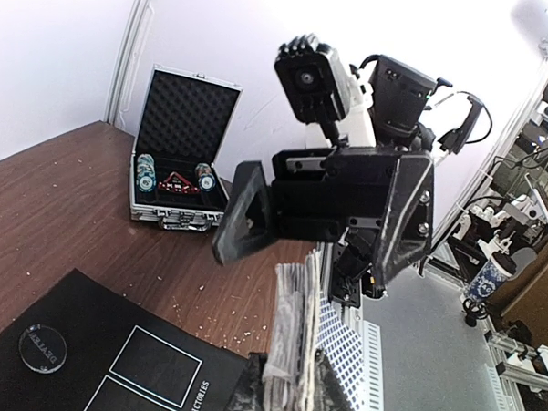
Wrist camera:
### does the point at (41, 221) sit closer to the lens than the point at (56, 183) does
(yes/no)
yes

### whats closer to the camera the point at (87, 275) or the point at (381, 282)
point at (381, 282)

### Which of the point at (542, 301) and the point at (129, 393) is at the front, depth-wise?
point at (129, 393)

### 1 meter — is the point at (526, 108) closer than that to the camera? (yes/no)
yes

